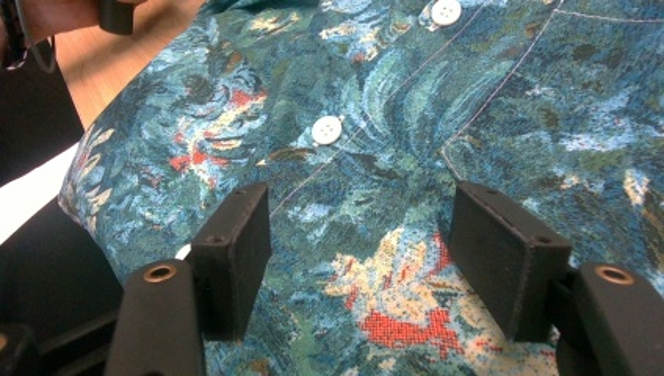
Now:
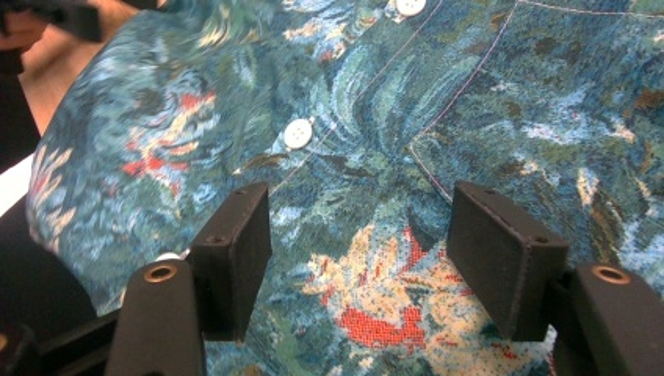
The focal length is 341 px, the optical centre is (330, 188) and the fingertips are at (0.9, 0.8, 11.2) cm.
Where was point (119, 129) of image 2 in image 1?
[168, 120]
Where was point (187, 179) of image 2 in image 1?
[224, 175]
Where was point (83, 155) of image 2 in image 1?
[126, 138]
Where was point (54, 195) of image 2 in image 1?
[93, 172]
